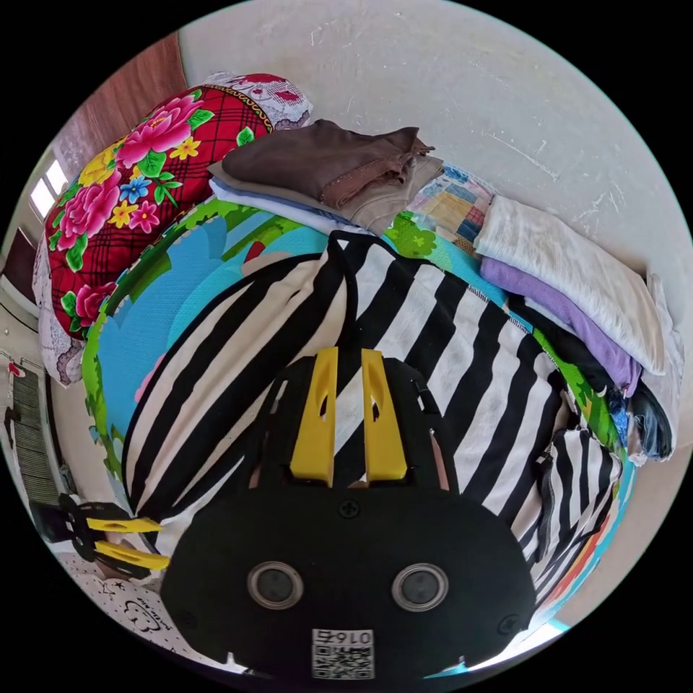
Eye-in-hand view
The spot at (306,266) nearer to the lens than the spot at (481,498)?
a: No b: Yes
a: No
In this picture, how far from the camera is the spot at (379,262)?
a: 4.6 centimeters b: 14.6 centimeters c: 8.2 centimeters d: 26.1 centimeters
d: 26.1 centimeters
nearer the camera? the spot at (261,214) or the spot at (307,453)
a: the spot at (261,214) b: the spot at (307,453)
b: the spot at (307,453)
In this photo, does the spot at (486,234) lie less than 10 centimeters from the point the shot was taken from?
a: Yes b: No
b: No
What distance is the spot at (253,402) from the camera at?
a: 47.4 centimeters b: 102.7 centimeters c: 10.1 centimeters d: 21.9 centimeters
d: 21.9 centimeters
How distant is the spot at (481,498) from the spot at (379,262)?
a: 33.4 centimeters b: 23.4 centimeters
a: 33.4 centimeters
